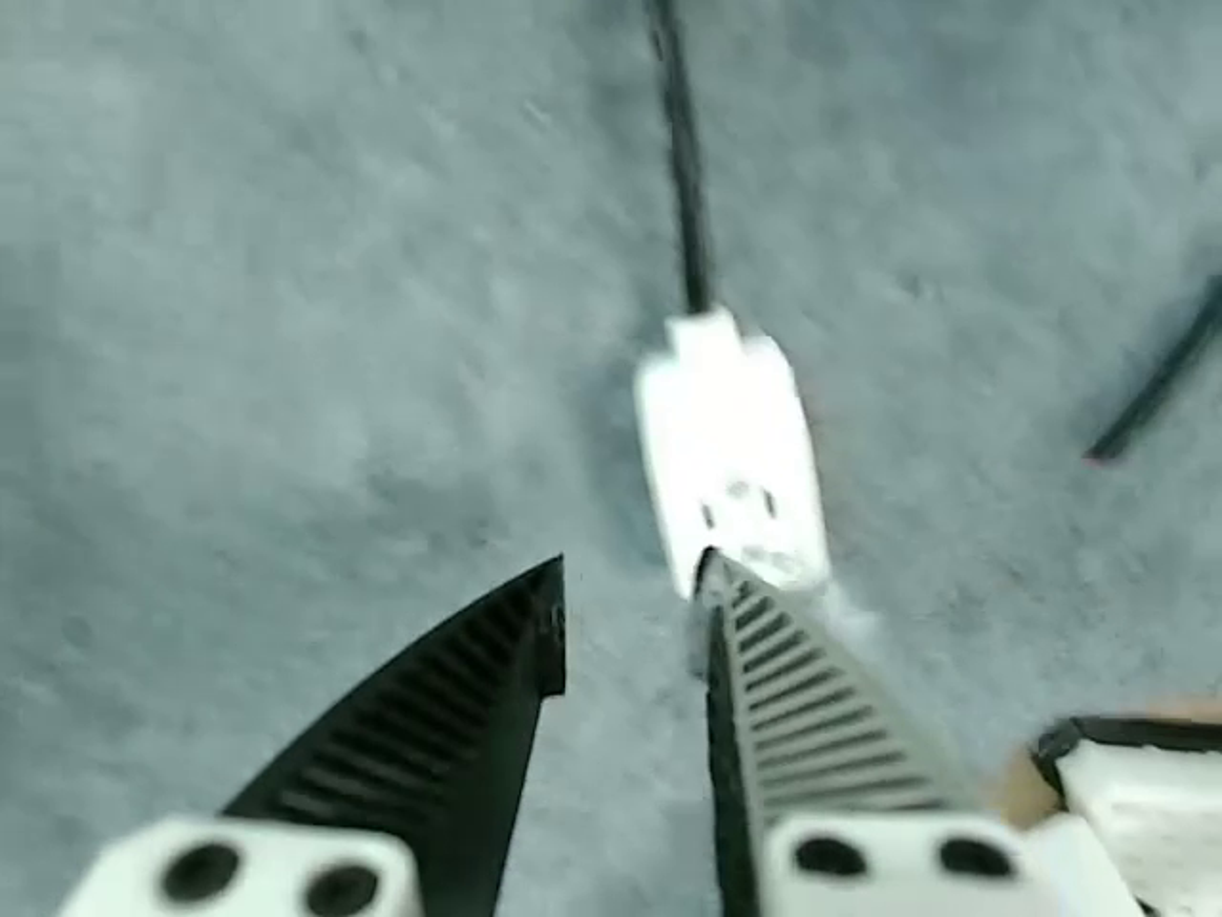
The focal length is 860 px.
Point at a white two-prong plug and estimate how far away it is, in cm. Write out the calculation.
Pixel: (732, 472)
Endpoints: (649, 470), (808, 439)
Size in the image = √((808 - 649)² + (470 - 439)²) = 162 px
True size ≈ 3.1 cm
Distance from the camera = focal length × true size / size in the image = 860 × 3.1 / 162 = 16.5 cm
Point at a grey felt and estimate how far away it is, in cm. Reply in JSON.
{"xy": [337, 266], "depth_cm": 16.5}
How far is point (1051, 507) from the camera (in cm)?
18.2
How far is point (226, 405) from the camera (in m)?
0.178
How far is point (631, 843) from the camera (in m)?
0.225
